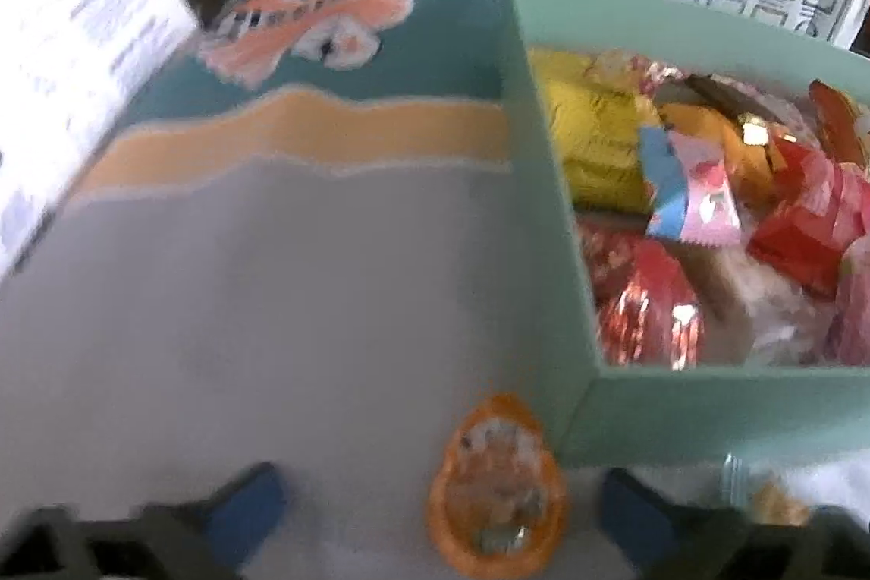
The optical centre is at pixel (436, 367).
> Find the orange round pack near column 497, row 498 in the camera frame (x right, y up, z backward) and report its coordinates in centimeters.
(1.6, -4.3, -14.9)
